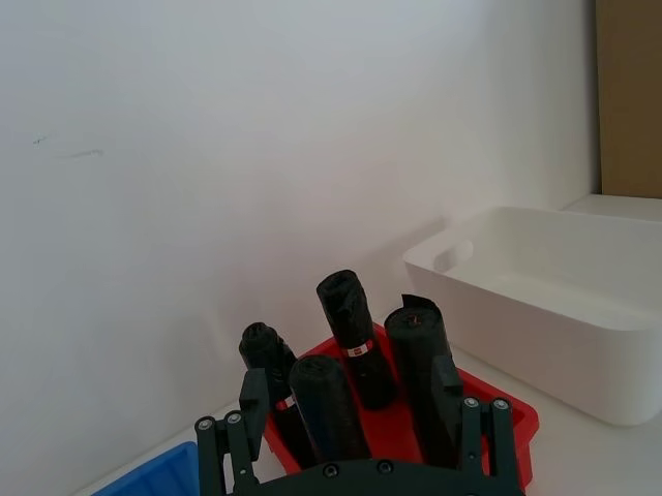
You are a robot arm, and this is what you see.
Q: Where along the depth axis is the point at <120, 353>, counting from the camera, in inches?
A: It's 18.3in away.
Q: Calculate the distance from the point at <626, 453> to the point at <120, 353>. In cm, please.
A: 50.7cm or so.
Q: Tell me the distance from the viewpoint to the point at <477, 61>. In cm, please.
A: 63.9cm or so.
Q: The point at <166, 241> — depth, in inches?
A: Roughly 18.4in.
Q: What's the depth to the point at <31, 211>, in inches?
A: 15.8in, roughly.
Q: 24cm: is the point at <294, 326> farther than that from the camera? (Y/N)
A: Y
